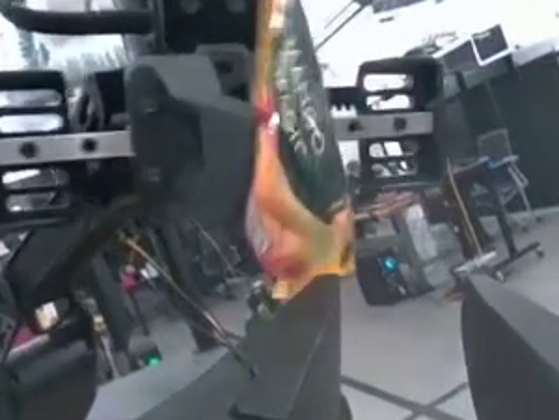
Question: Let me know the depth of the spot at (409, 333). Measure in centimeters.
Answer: 430.9 centimeters.

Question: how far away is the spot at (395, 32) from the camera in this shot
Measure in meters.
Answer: 4.841 meters.

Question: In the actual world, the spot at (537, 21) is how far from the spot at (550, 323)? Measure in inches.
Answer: 209.4 inches.

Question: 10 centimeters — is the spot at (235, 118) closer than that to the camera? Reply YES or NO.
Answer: NO.

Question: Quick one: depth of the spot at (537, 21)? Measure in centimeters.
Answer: 471.7 centimeters.

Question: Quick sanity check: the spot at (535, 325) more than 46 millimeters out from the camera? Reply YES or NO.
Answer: YES.

